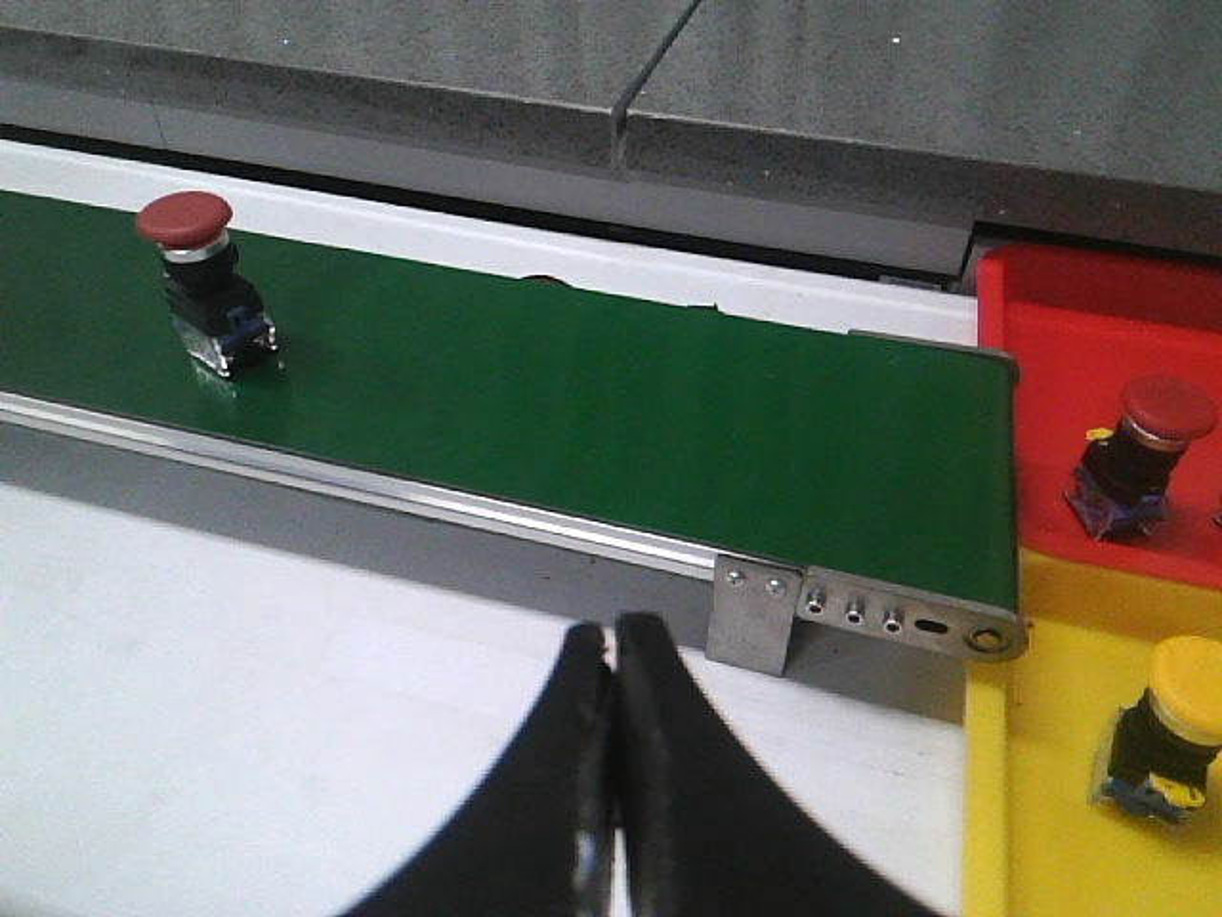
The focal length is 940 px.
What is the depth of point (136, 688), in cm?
39.7
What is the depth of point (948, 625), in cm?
34.3
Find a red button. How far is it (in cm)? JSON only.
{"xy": [188, 218], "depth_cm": 39.5}
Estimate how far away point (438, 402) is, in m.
0.422
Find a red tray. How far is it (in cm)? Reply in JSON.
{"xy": [1089, 319], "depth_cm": 57.2}
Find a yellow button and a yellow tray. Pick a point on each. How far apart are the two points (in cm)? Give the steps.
Yellow button: at (1186, 663), depth ≈ 31.2 cm
Yellow tray: at (1054, 854), depth ≈ 34.1 cm
Gap across the image ≈ 8.1 cm
Depth gap = 34.1 − 31.2 = 2.9 cm
Straight-line distance = √(gap across the image² + depth gap²) = √(8.1² + 2.9²) = 8.6 cm
